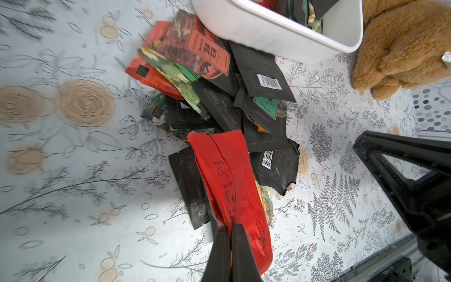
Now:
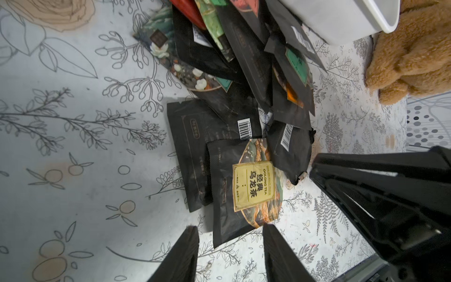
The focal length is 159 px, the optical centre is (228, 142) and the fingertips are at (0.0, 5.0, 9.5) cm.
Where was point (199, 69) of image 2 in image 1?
[188, 127]
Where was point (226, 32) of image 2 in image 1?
[202, 99]
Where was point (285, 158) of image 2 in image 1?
[269, 175]
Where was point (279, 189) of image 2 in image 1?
[268, 201]
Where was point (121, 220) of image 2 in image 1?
[147, 241]
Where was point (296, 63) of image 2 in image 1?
[265, 103]
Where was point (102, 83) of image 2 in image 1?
[125, 152]
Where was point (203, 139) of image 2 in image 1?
[198, 174]
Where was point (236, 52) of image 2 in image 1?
[211, 110]
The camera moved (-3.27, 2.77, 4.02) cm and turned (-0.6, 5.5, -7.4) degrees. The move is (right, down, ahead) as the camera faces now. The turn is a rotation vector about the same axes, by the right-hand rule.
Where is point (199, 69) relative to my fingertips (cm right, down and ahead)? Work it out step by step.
Match in image 1: (188, 127)
Lens distortion: small
Corrected for the turn = (188, 127) rotated by (0.6, -5.5, 7.4) degrees = (174, 119)
Parallax in y = 119 - 69 = 50 px
Pixels from centre = 119 - 142 = -23 px
Depth = (focal length × move down - pixels from centre × move ahead) / parallax = (159 × 2.77 - (-23) × 4.02) / 50 = (440.43 - (-92.46)) / 50 = 532.89 / 50 = 10.7 cm
Right of the camera ≈ -1.9 cm
Down from the camera ≈ -4.5 cm
Offset = (right, down, depth) - fingertips = (-1.9, -4.5, 10.7) - (0.0, 5.0, 9.5) = (-1.9, -9.5, 1.2) cm
Is that point where the fingertips would close? no
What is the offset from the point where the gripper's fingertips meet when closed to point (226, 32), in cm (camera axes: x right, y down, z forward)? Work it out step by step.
Match in image 1: (202, 99)
Lens distortion: small
Corrected for the turn = (202, 99) rotated by (0.6, -5.5, 7.4) degrees = (192, 92)
Parallax in y = 92 - 32 = 60 px
Pixels from centre = 92 - 142 = -50 px
Depth = (focal length × move down - pixels from centre × move ahead) / parallax = (159 × 2.77 - (-50) × 4.02) / 60 = (440.43 - (-201)) / 60 = 641.43 / 60 = 10.7 cm
Right of the camera ≈ -0.1 cm
Down from the camera ≈ -6.9 cm
Offset = (right, down, depth) - fingertips = (-0.1, -6.9, 10.7) - (0.0, 5.0, 9.5) = (-0.1, -11.9, 1.2) cm
Is that point where the fingertips would close? no
